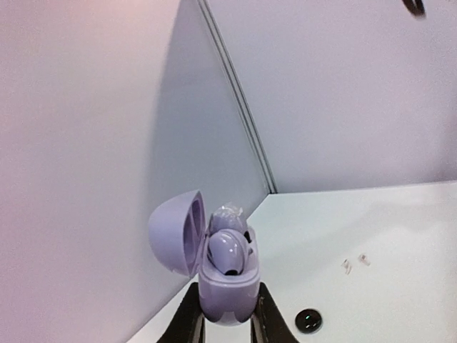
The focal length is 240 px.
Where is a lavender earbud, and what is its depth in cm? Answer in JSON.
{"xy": [229, 248], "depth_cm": 7.0}
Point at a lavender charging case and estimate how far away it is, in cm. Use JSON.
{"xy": [178, 230], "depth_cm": 7.5}
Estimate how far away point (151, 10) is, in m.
0.589
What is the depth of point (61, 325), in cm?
34.2
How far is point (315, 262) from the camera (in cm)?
50.0
